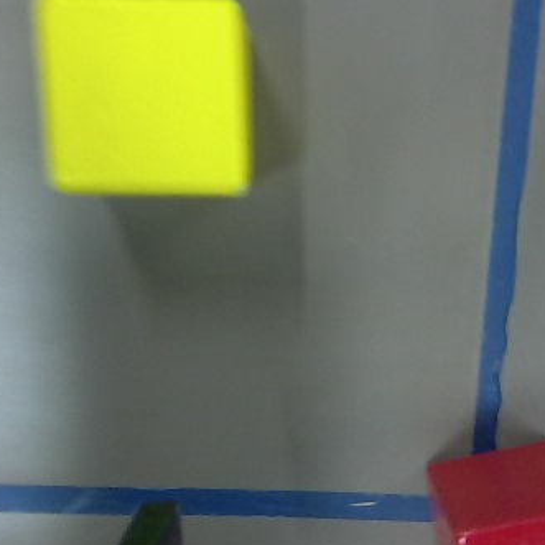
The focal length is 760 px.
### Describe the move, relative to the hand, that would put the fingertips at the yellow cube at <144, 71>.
0.065 m to the left, 0.096 m up and 0.044 m forward from the fingertips.

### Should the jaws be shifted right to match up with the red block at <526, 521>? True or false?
True.

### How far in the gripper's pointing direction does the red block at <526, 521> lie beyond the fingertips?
Roughly 0.058 m.

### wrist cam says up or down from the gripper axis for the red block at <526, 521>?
It has to go down to point at the red block at <526, 521>.

